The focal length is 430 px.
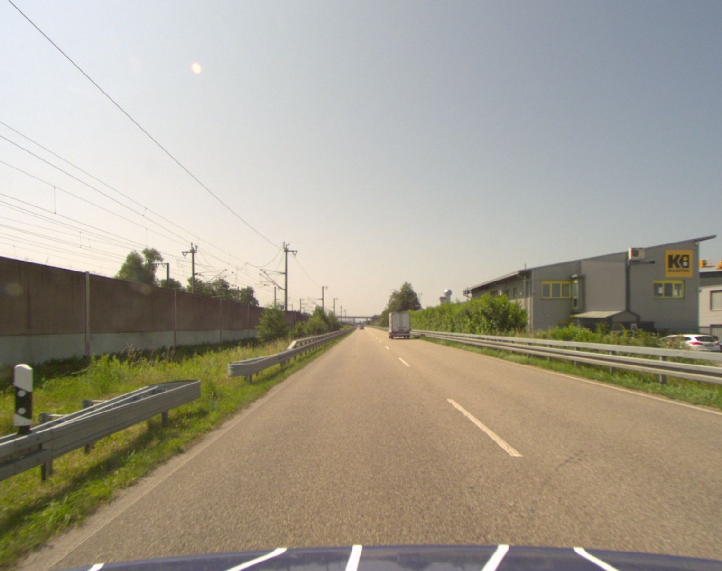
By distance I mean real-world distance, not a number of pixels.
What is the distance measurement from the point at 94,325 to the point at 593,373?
17280 mm

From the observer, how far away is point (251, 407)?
29.0 ft

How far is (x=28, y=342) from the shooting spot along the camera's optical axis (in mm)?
12786

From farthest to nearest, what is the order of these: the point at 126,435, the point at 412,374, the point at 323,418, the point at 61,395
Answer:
1. the point at 412,374
2. the point at 61,395
3. the point at 323,418
4. the point at 126,435

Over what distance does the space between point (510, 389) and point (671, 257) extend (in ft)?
97.2

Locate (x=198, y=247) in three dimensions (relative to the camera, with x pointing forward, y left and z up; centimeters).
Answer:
(5911, 2204, 502)

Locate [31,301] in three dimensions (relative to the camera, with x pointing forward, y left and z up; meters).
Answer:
(13.03, 10.00, -0.52)

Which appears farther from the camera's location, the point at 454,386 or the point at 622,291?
the point at 622,291

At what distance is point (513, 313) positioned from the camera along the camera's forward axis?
83.1 ft

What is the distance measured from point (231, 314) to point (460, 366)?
2144 cm

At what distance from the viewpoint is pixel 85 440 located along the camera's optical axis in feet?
14.7

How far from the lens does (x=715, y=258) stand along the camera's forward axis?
75.5 metres

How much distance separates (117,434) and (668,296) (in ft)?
123

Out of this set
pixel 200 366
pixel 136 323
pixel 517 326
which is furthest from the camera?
pixel 517 326

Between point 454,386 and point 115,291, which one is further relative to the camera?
point 115,291

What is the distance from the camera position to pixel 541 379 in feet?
40.1

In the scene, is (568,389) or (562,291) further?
(562,291)

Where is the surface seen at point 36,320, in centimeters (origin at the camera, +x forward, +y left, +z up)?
(1319, 1001, -109)

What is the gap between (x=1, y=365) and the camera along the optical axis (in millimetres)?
11782

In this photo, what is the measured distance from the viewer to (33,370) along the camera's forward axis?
1288 centimetres

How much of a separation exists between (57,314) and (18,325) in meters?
1.66

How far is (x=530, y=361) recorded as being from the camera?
15.6 metres

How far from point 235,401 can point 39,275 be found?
8.81 m
